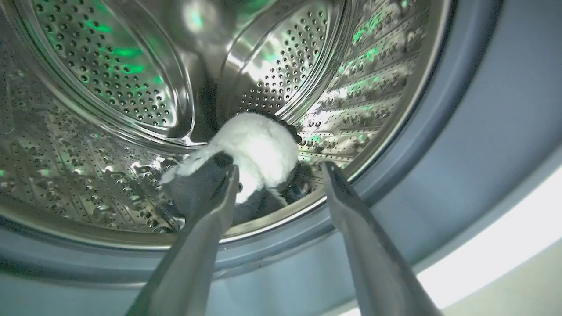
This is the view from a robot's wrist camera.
I'd like to know which is nearer the camera: the spot at pixel (236, 263) or the spot at pixel (521, 146). spot at pixel (521, 146)
Along the viewing direction, how far away is the grey rubber door seal at pixel (448, 144)? Use cm. 13.1
Check whether the distance from the camera to the spot at pixel (483, 31) exceeds 6 centimetres. Yes.
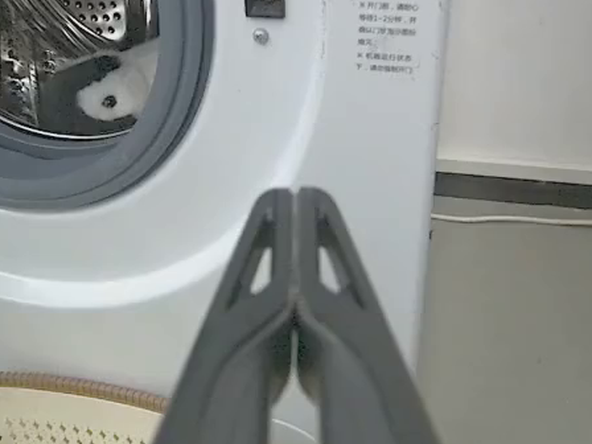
I'd like to know which is nearer the camera: the spot at pixel (340, 78) or the spot at pixel (32, 340). spot at pixel (340, 78)
Along the viewing direction, how far away is the spot at pixel (352, 173)? Use cm. 39.2
Check whether the distance from the camera to the spot at pixel (205, 136) exceeds 75 centimetres. No.
